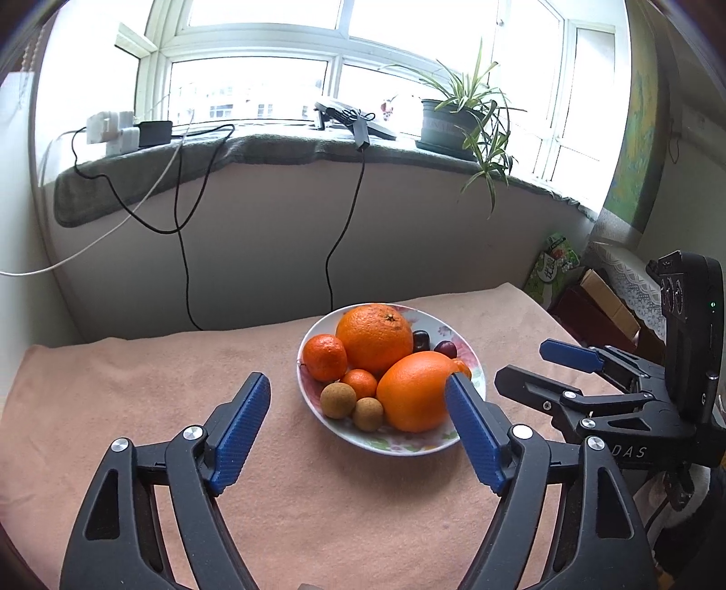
> Which of these is closer to the viewer: pixel (572, 267) or pixel (534, 344)? Answer in a sentence.
Of pixel (572, 267) and pixel (534, 344), the one in front from the camera's view is pixel (534, 344).
> Which of these is closer to the viewer: pixel (347, 436) or pixel (363, 370)? Answer in a sentence.
Of pixel (347, 436) and pixel (363, 370), the one in front from the camera's view is pixel (347, 436).
> Which of these is closer to the viewer: pixel (591, 364) or pixel (179, 151)? Answer in a sentence.
Of pixel (591, 364) and pixel (179, 151), the one in front from the camera's view is pixel (591, 364).
> Any idea how far pixel (363, 370) is from pixel (183, 110)? Round it. Answer in a sentence.
The direct distance between pixel (363, 370) and pixel (183, 110) works out to 116 centimetres.
> distance camera pixel (183, 110)
Round it. Answer in a sentence.
Pixel (183, 110) appears at a camera distance of 73 centimetres.
> Find the real distance, not the image one, between pixel (534, 344) and pixel (572, 267). Round it. Answer in a sentence.
The direct distance between pixel (534, 344) and pixel (572, 267) works out to 52 centimetres.
